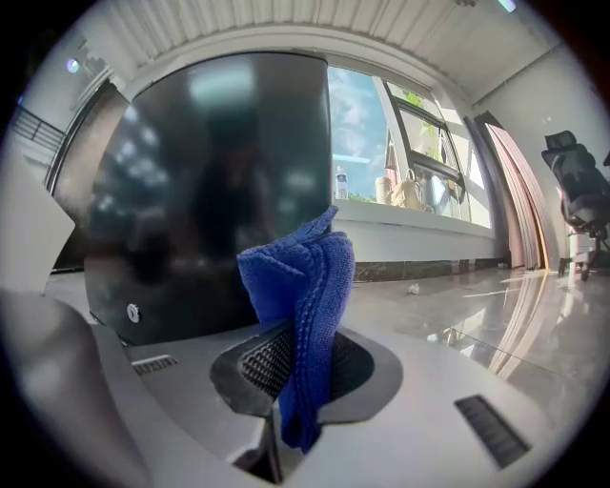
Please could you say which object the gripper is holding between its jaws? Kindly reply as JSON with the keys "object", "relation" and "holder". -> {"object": "cloth", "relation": "in", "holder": "gripper jaws"}
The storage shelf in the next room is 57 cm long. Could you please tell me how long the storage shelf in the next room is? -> 57 cm
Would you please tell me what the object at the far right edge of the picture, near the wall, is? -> It is an office chair with a headrest.
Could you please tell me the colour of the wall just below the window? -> White
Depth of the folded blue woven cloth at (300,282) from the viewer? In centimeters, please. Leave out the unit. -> 8.6
